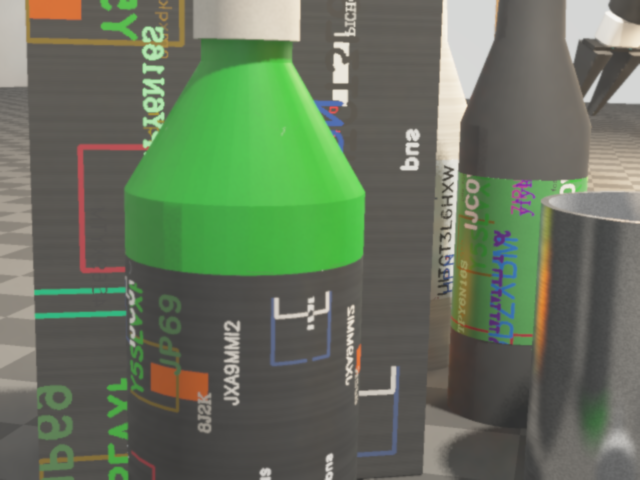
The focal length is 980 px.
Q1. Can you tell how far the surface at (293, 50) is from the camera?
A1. 0.358 meters

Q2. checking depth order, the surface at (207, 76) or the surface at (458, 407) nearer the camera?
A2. the surface at (207, 76)

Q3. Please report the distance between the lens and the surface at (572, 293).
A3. 0.347 meters

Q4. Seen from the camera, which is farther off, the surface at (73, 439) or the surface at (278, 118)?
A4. the surface at (73, 439)

